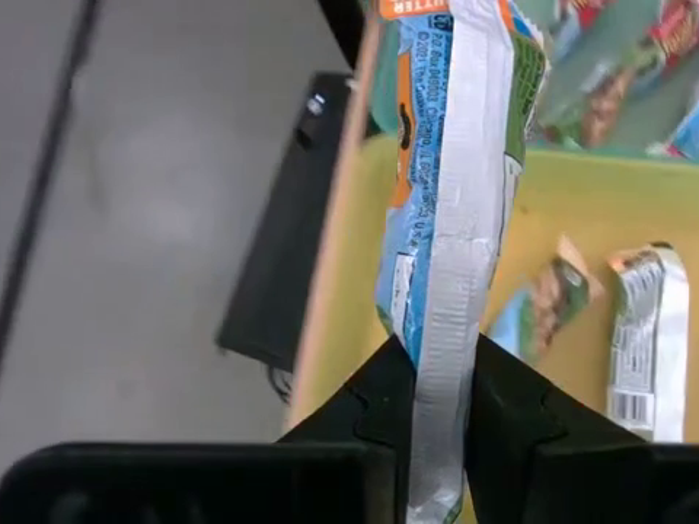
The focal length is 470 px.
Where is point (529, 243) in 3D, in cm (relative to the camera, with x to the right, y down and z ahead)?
(10.6, -1.1, 27.0)

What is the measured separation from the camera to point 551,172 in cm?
23.7

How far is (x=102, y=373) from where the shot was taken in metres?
1.359

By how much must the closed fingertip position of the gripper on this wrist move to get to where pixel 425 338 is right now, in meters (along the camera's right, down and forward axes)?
(-0.007, -0.007, -0.028)

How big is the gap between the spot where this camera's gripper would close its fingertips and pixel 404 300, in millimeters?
28

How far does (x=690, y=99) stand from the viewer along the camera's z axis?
249 millimetres

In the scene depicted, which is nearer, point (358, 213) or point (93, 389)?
point (358, 213)

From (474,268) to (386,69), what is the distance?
0.649 feet

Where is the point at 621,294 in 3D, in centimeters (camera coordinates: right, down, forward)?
(14.5, 1.7, 23.9)

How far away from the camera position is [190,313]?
1.317m

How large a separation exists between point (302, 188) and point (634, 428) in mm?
712

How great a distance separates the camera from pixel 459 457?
8.0 centimetres

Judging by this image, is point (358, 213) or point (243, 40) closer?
point (358, 213)

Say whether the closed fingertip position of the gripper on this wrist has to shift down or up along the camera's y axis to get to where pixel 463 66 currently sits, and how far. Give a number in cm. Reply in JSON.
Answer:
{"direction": "up", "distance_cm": 5.4}

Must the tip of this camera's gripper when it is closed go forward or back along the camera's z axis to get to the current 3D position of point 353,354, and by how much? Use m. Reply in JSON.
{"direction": "forward", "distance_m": 0.160}

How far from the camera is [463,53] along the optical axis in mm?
79

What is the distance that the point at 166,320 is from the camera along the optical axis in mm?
1332

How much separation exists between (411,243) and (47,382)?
161.8 cm

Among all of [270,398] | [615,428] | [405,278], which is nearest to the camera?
[615,428]

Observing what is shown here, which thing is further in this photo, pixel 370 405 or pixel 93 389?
pixel 93 389

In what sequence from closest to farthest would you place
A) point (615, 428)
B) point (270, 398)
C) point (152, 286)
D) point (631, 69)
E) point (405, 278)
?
point (615, 428)
point (405, 278)
point (631, 69)
point (270, 398)
point (152, 286)

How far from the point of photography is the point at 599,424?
0.200 feet

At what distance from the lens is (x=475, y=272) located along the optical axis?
0.262 feet

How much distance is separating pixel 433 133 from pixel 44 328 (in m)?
1.648

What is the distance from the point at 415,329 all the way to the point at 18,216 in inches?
71.32

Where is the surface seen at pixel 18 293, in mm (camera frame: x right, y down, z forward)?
(-993, 95, 1497)

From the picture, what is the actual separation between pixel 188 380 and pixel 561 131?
1222 mm
